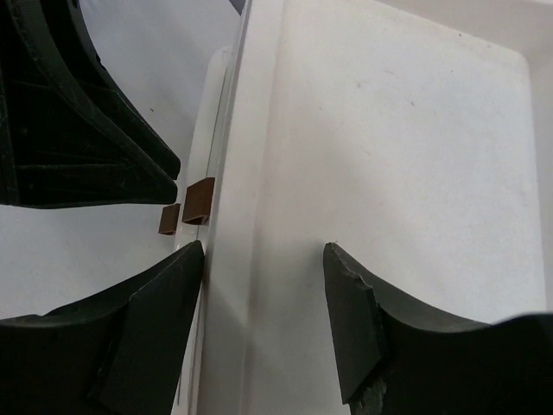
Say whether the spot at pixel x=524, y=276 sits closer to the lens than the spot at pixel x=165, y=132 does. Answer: yes
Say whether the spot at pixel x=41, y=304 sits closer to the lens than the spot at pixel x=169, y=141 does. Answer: yes
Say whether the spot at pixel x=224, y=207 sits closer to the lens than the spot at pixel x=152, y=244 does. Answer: yes
